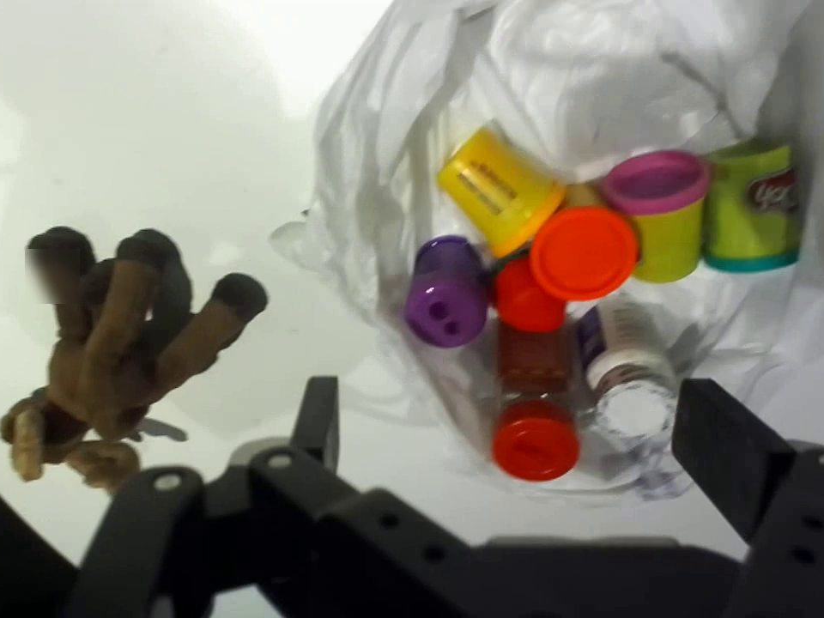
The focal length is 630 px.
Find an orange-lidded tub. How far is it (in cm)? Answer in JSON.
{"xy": [584, 252], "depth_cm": 31.9}
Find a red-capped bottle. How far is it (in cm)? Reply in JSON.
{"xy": [536, 442], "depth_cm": 31.5}
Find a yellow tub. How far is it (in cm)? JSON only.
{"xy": [494, 188], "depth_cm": 31.9}
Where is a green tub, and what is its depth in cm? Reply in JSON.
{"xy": [750, 206], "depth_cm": 30.6}
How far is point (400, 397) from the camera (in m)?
0.457
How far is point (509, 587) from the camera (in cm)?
7.6
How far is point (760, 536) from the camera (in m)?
0.089
